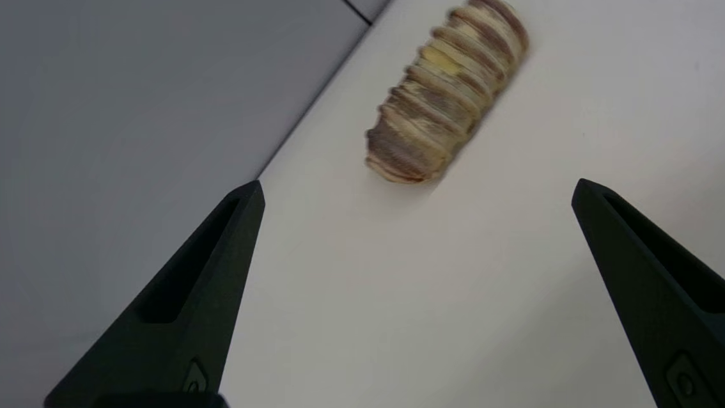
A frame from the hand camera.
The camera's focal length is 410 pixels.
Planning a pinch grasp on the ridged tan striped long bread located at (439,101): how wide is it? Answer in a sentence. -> Side to side, the width of the ridged tan striped long bread located at (439,101) is about 2.5 inches.
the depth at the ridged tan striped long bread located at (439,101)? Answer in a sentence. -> The ridged tan striped long bread located at (439,101) lies at roughly 11.2 inches from the camera.
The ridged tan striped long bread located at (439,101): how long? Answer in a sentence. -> The estimate for the length of the ridged tan striped long bread located at (439,101) is 5.7 inches.
